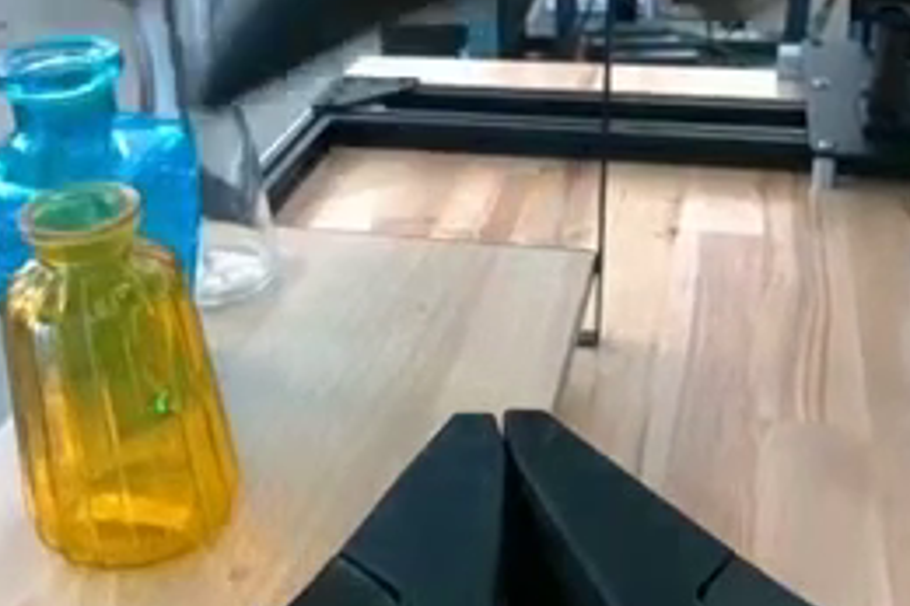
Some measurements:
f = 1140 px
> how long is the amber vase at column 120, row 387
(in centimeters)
11.6 cm
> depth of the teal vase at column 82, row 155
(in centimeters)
38.7 cm
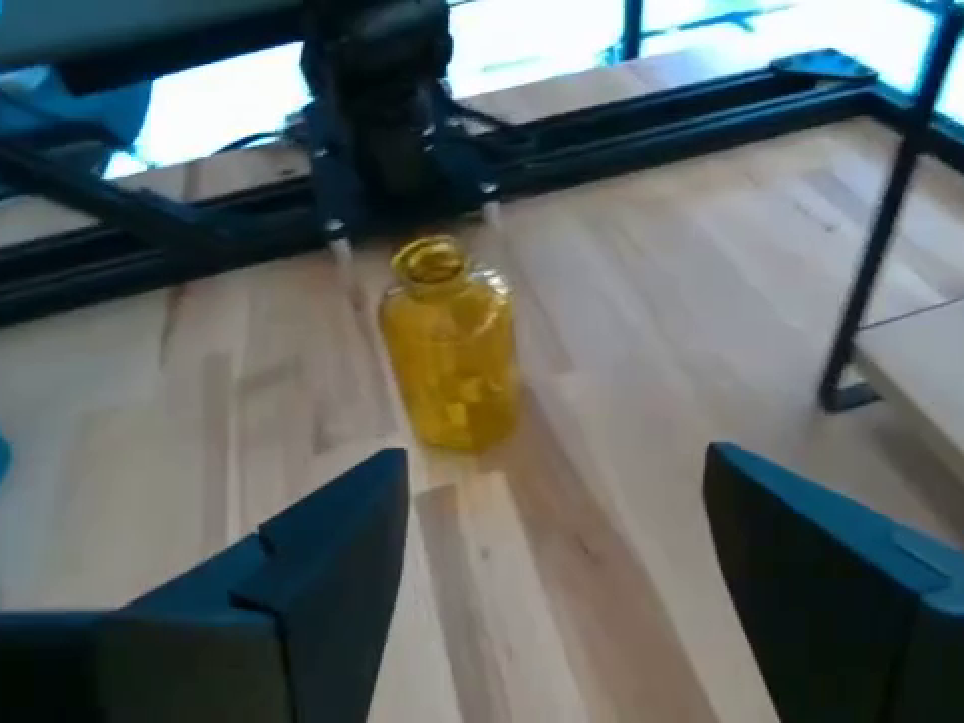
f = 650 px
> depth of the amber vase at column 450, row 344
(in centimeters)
27.9 cm
